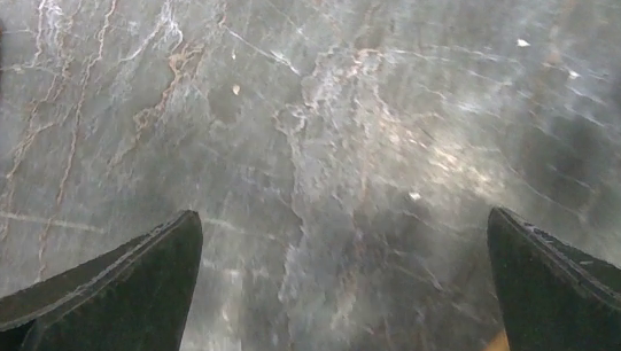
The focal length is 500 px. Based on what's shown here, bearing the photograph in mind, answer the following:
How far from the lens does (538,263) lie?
0.345ft

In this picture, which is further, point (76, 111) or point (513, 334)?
point (76, 111)

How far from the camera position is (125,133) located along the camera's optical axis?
17.9cm

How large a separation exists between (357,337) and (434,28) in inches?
4.67

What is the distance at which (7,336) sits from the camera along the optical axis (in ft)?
0.226

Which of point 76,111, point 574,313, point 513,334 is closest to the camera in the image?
point 574,313

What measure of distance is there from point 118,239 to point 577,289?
0.148m

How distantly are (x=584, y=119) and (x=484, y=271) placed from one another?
2.79 inches

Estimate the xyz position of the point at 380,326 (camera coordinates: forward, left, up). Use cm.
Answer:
(18.3, -2.6, -5.6)

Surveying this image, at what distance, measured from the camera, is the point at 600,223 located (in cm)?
18.5

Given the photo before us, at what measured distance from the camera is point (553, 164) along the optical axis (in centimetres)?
18.4

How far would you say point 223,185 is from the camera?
18.0 centimetres

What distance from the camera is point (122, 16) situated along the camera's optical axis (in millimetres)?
178

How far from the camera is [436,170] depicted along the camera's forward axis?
0.599 feet

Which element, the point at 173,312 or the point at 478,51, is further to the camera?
the point at 478,51

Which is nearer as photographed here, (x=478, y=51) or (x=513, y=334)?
(x=513, y=334)

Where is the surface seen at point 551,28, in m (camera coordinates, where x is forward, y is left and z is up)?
(0.183, -0.094, 0.057)

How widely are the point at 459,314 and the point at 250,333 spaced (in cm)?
7.7

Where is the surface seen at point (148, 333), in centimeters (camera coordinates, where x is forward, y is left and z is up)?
(11.3, 3.5, -3.5)

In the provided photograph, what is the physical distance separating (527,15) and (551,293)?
0.410 feet

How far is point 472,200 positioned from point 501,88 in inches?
1.73

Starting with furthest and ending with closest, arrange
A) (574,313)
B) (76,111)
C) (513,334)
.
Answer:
1. (76,111)
2. (513,334)
3. (574,313)

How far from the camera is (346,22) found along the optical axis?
0.592 feet
